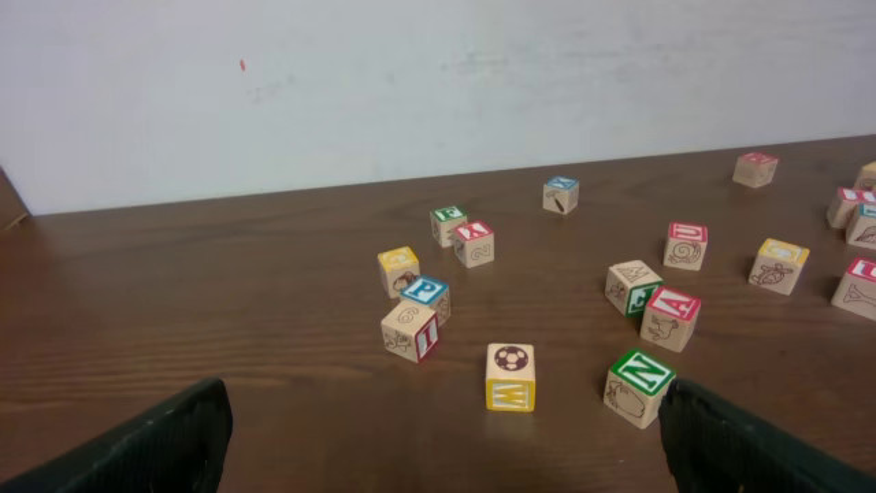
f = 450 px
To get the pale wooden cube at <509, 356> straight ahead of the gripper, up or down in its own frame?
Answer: down
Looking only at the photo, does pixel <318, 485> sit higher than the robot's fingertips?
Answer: no
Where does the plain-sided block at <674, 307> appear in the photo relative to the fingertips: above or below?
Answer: above
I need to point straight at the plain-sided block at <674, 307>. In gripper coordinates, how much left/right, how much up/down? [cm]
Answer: right 16.3 and down 10.2
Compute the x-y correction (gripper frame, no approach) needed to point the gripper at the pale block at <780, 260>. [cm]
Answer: right 26.7 and down 9.0
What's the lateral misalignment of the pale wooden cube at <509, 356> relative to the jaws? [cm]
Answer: right 4.4
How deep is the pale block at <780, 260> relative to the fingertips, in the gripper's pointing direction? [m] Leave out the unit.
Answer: 0.236
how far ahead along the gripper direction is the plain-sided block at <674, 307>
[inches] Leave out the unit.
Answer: 7.4
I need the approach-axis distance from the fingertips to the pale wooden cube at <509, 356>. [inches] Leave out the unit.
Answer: 6.0
